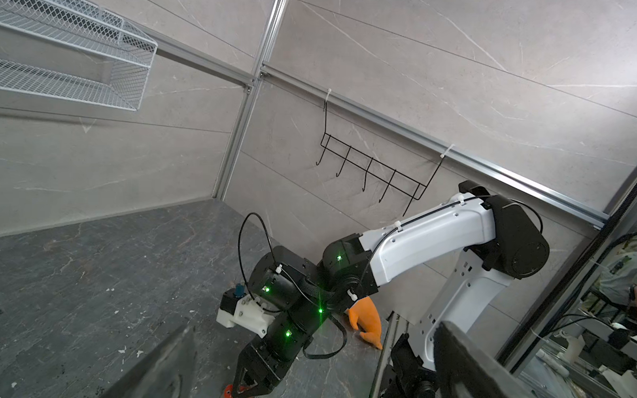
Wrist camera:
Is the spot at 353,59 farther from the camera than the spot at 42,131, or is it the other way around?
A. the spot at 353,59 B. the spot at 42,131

A.

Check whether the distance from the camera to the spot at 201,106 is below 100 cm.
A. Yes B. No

A.

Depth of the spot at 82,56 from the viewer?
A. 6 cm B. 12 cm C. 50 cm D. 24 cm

C.

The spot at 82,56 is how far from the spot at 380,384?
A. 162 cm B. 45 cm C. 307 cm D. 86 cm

D.

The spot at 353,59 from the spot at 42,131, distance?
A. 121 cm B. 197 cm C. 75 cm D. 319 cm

C.

